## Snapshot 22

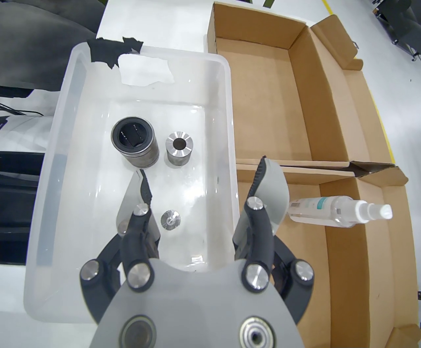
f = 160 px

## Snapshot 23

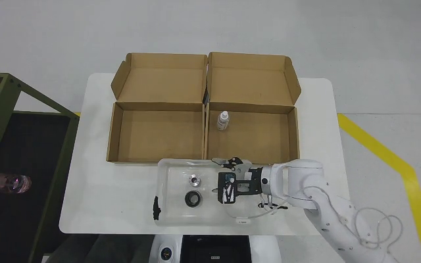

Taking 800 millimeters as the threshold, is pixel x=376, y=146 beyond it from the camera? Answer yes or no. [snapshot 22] No
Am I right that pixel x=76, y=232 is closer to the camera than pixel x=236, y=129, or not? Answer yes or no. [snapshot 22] Yes
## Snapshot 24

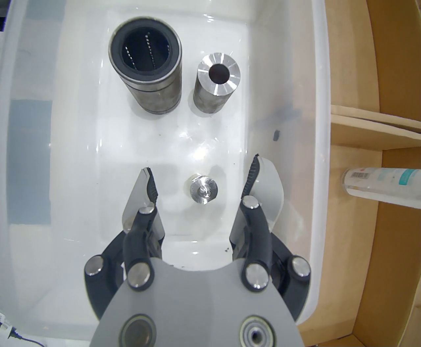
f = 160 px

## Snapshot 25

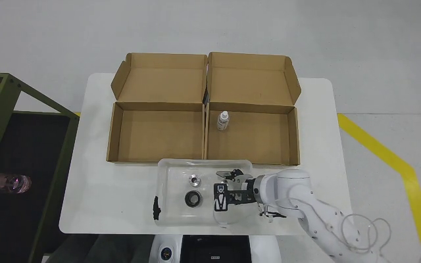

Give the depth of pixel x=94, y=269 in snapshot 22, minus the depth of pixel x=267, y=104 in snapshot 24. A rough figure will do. -89 millimeters
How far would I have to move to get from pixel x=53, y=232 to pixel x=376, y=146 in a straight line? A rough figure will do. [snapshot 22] Approximately 636 millimeters
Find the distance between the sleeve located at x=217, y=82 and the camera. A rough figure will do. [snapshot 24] Approximately 144 millimeters
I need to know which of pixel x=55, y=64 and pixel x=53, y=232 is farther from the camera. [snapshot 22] Pixel x=55, y=64
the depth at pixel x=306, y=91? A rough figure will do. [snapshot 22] Approximately 324 millimeters
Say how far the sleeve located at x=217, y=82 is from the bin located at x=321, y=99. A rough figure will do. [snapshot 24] Approximately 87 millimeters
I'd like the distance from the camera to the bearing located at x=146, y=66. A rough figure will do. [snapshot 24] Approximately 151 millimeters
